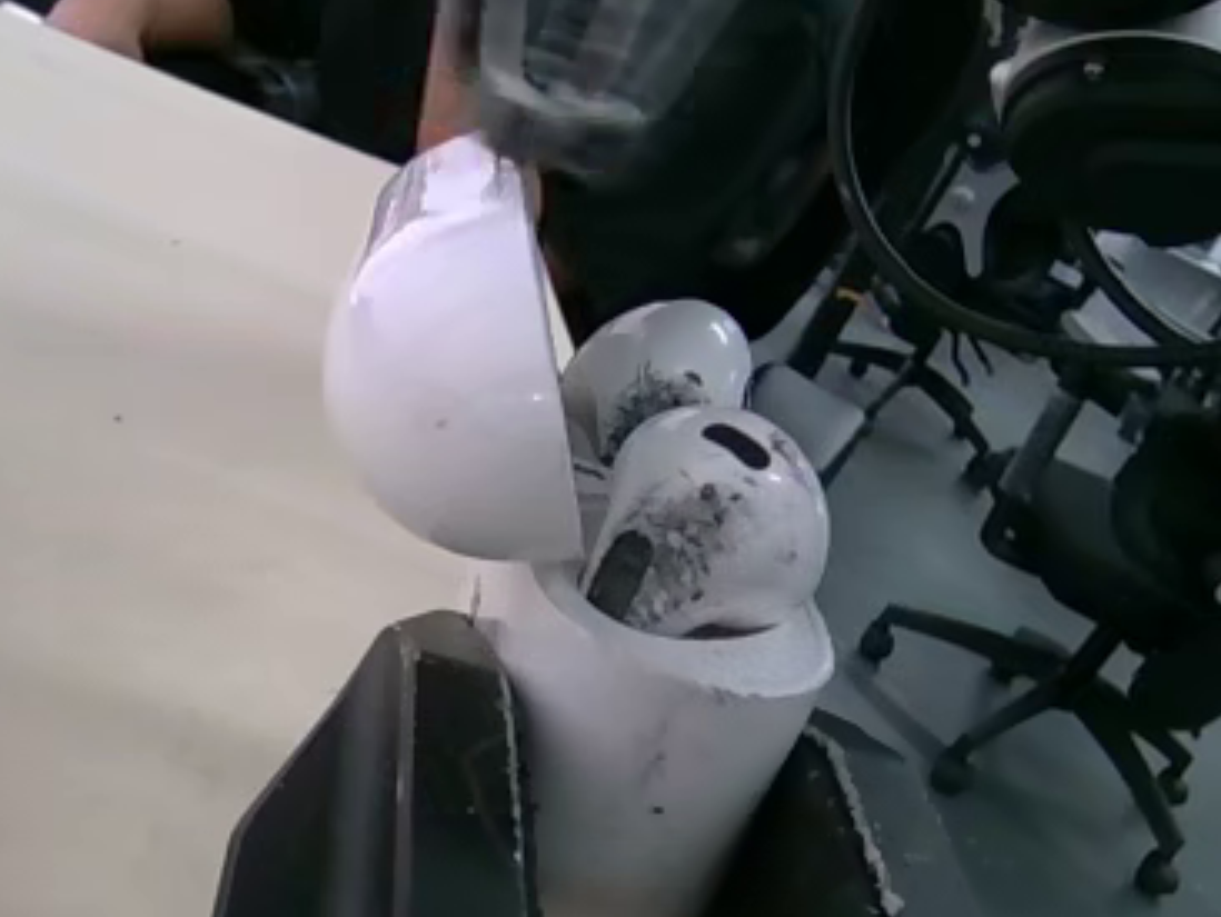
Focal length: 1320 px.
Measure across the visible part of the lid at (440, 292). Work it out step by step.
Physical span ≈ 2.5 cm
Edge pixels: (431, 150), (458, 552)
Span in the image = √((458 - 431)² + (552 - 150)²) = 403 px
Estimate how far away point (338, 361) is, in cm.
7.4
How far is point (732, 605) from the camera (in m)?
0.075
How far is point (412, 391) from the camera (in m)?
0.071
